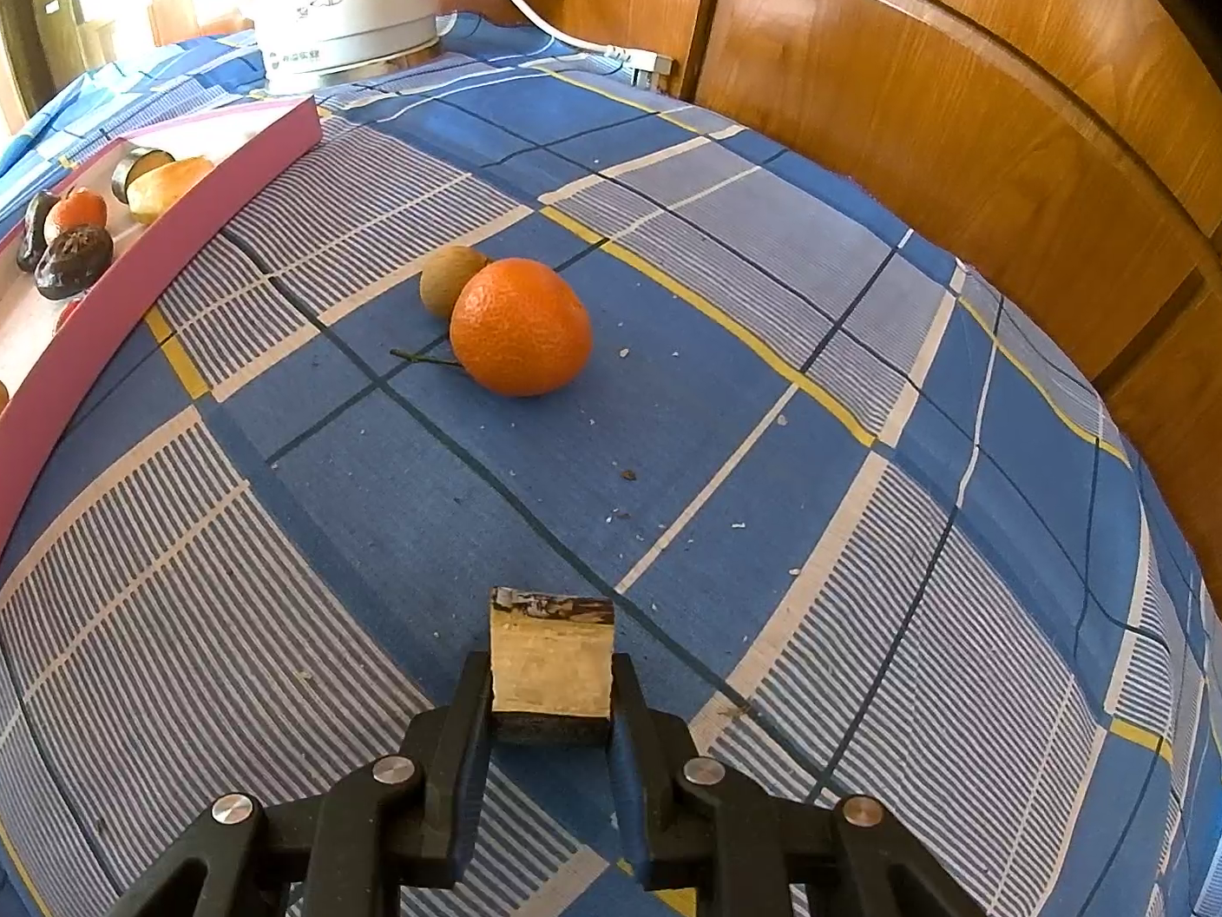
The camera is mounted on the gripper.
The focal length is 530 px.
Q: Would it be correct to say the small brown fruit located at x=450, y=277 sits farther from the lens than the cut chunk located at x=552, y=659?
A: yes
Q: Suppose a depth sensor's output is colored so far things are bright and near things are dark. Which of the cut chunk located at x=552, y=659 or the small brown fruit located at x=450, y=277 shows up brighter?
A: the small brown fruit
